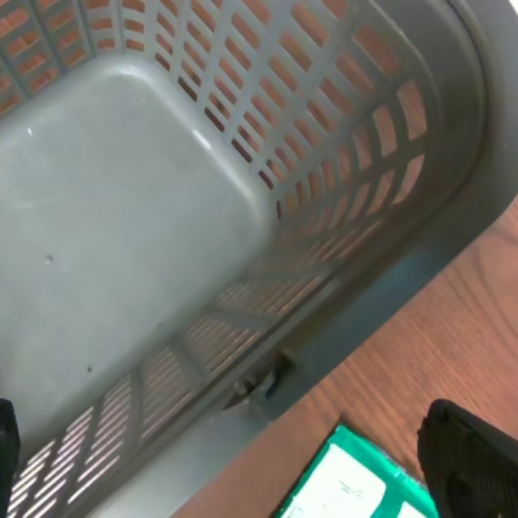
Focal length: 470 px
If the green packet @ (353, 484) were pushed to the left in the image, would it end up nearer the photo's centre?
Yes.

If you kept only the pixel columns with index below width / 2, would the green packet @ (353, 484) still be visible?
No.

